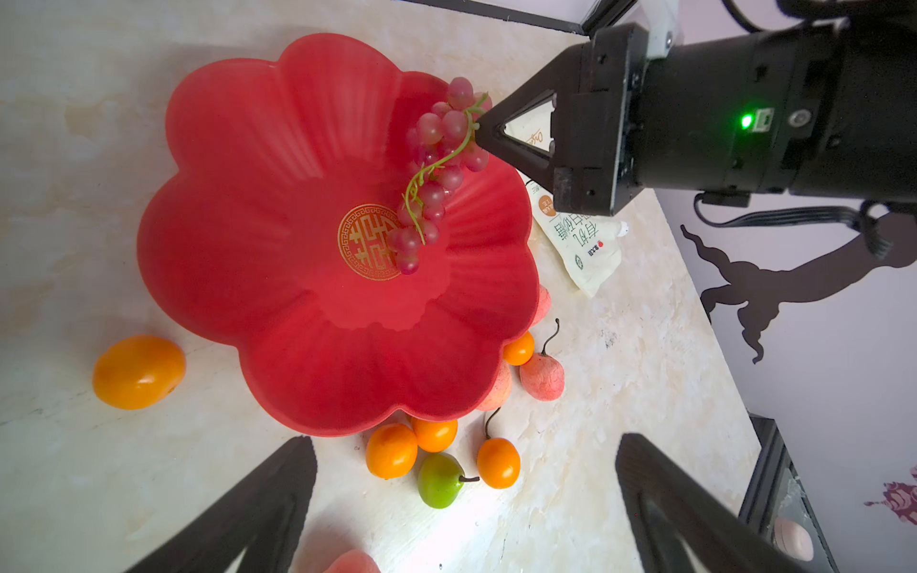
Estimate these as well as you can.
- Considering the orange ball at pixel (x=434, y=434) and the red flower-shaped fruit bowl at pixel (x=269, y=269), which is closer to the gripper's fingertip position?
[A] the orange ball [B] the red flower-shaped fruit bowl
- A
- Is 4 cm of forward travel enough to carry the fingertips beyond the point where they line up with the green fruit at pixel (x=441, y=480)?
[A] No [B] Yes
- A
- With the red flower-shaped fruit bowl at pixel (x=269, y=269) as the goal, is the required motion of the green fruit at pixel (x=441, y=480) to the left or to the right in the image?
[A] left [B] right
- A
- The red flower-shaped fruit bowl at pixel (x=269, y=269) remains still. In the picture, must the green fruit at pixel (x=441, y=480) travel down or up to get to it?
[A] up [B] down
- A
